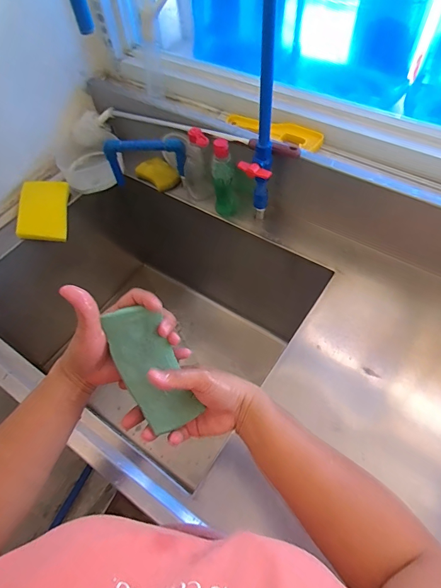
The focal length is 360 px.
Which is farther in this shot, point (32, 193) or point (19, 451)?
point (32, 193)

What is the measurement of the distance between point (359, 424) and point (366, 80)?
2.512 feet

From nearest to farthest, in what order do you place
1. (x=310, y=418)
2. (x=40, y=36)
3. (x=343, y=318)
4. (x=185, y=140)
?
(x=310, y=418) → (x=343, y=318) → (x=185, y=140) → (x=40, y=36)

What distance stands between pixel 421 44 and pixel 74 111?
30.51 inches

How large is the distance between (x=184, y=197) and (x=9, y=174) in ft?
1.452

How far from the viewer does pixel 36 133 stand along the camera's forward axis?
0.943 m

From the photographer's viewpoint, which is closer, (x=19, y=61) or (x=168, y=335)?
(x=168, y=335)

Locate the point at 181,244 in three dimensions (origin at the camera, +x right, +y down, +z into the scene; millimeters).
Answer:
(-129, -164, 1210)

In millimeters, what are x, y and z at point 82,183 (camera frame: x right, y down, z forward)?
(-326, -260, 859)

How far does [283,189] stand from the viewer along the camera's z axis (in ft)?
2.501

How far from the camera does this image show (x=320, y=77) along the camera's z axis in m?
0.843

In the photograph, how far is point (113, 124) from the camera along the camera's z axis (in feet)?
2.988

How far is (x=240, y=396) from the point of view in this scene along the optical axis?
1.323 ft

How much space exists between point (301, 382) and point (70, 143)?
759 millimetres

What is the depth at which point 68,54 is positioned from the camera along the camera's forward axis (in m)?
0.970

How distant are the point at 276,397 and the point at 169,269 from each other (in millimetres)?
771

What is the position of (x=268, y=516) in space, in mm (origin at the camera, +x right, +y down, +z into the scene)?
(65, 302, 494)

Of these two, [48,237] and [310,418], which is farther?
[48,237]

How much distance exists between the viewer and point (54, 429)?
39.6cm

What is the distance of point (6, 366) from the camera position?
60.6 centimetres

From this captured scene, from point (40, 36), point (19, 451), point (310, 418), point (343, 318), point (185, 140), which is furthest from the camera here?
point (40, 36)

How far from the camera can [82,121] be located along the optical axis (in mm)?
888

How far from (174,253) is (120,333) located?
85.0cm
